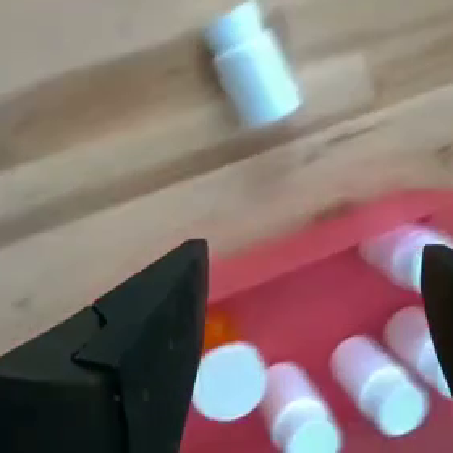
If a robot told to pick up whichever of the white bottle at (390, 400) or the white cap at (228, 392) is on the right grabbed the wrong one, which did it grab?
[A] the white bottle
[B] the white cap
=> B
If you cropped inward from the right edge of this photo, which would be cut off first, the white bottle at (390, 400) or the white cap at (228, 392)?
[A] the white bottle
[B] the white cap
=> A
